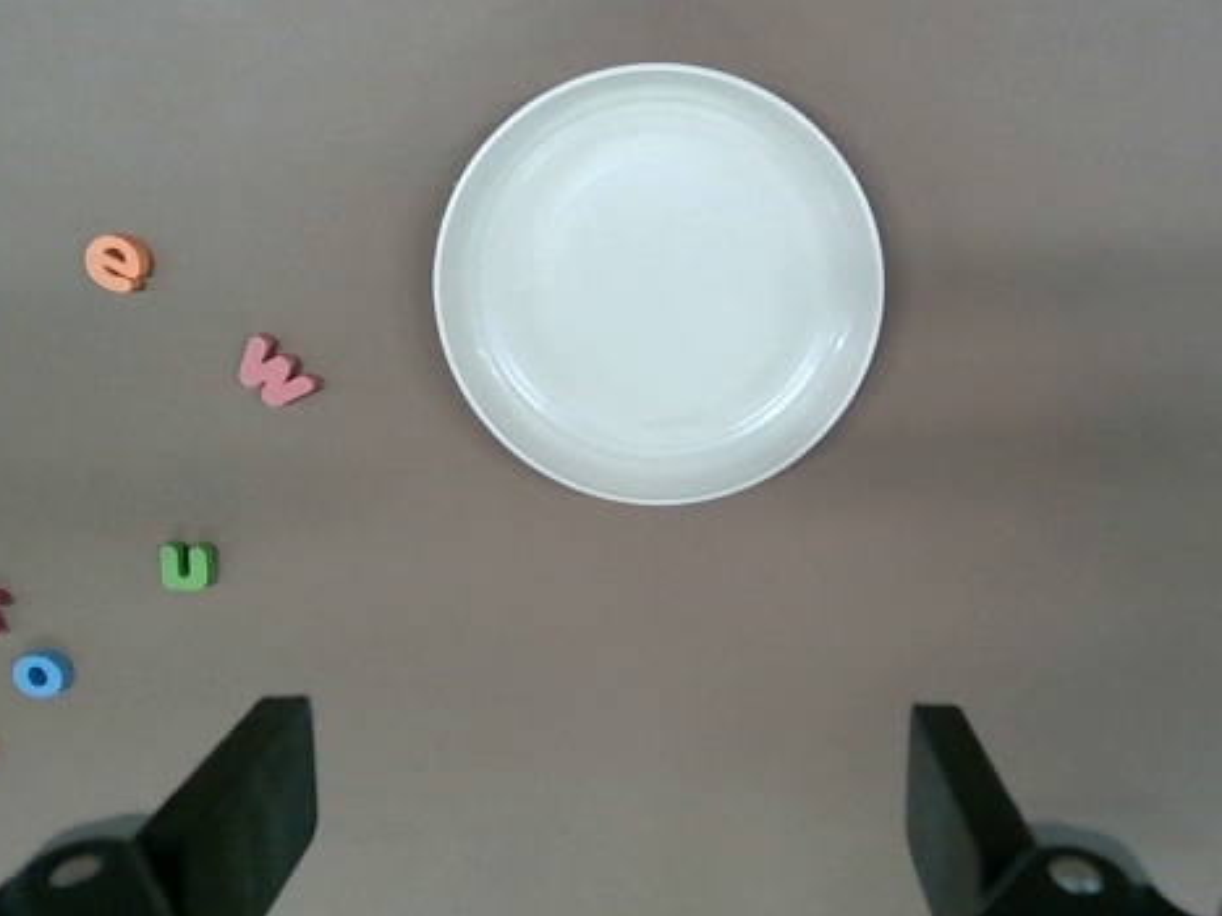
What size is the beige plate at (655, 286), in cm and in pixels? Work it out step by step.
Actual size ≈ 19.9 cm
Edge pixels: (433, 283), (885, 283)
Apparent size = 885 - 433 = 452 px
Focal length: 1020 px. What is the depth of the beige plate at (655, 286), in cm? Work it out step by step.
Depth = focal length * actual size / apparent size = 1020 * 19.9 / 452 = 44.9 cm
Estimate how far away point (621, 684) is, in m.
0.526
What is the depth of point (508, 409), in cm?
47.2
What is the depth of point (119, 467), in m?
0.497
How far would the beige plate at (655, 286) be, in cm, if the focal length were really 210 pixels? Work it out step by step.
Depth = focal length * actual size / apparent size = 210 * 19.9 / 452 = 9.2 cm
